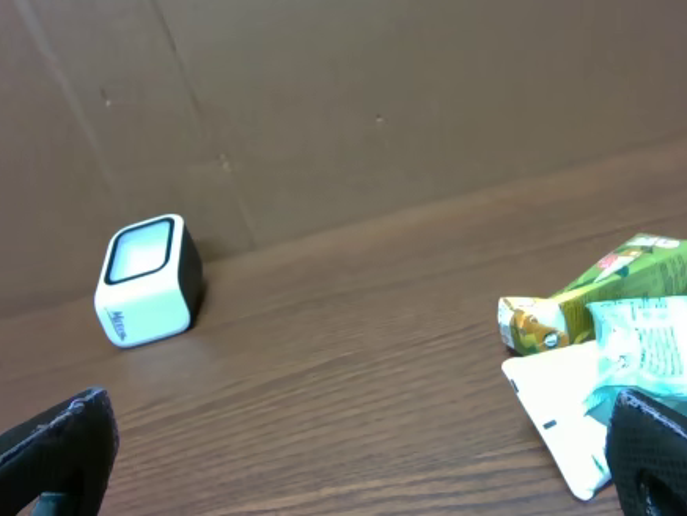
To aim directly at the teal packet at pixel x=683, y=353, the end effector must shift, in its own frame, down.
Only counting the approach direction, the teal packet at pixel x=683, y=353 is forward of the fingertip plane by 4.5 inches.
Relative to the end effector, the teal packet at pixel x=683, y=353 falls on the right.
